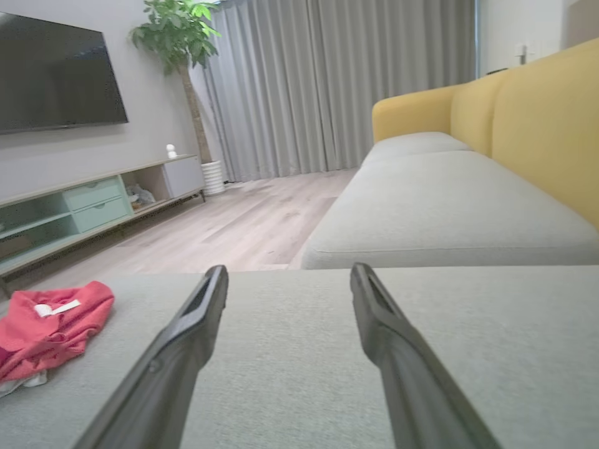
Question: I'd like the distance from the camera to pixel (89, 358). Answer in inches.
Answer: Estimated at 12.9 in.

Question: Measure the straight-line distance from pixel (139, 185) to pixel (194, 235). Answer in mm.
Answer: Roughly 1095 mm in a straight line.

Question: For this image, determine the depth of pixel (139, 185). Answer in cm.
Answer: I'd estimate 276.7 cm.

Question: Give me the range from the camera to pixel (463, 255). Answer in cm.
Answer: Approximately 56.8 cm.

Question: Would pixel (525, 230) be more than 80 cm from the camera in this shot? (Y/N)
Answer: N

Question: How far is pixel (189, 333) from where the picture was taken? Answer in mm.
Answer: Maybe 70 mm.

